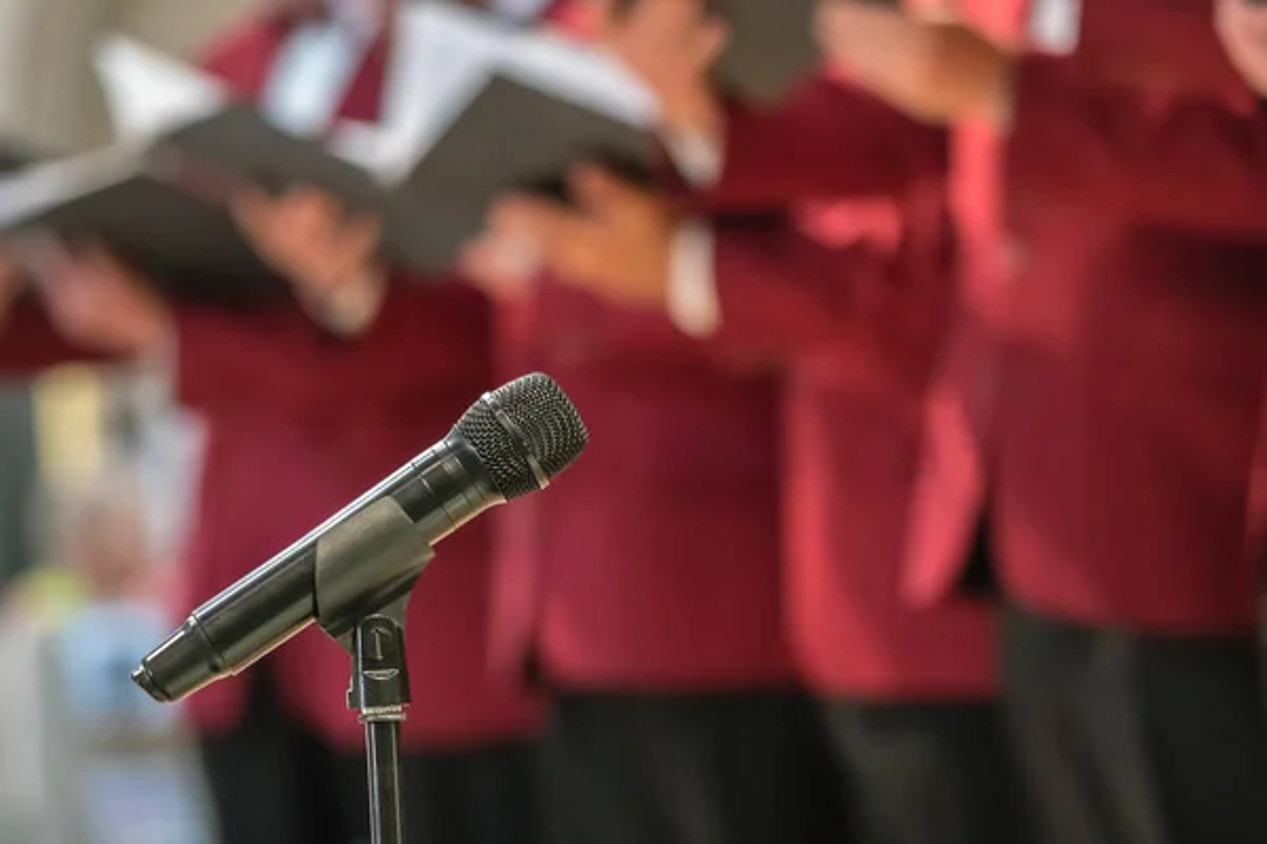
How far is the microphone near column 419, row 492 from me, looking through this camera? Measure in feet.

Approximately 5.2 ft.

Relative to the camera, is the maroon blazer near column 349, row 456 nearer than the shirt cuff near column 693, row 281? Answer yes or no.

No.

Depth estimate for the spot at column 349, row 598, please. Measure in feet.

Approximately 5.2 ft.

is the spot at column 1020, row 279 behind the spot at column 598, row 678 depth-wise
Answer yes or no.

No.

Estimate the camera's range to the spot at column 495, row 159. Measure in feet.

Approximately 7.6 ft.

